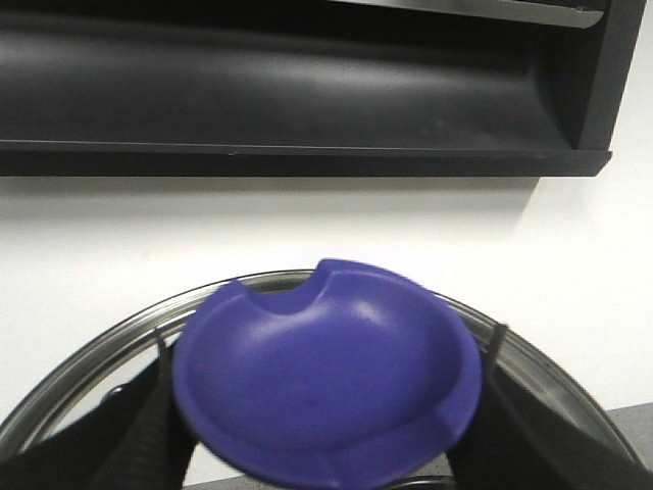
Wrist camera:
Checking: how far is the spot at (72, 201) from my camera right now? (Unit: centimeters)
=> 39
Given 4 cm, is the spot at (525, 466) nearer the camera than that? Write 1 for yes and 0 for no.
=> 0
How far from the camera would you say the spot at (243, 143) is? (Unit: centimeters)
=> 36
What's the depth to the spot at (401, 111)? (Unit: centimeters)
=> 41
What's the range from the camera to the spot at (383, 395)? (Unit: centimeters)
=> 10
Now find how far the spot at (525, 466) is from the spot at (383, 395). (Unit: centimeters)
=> 3
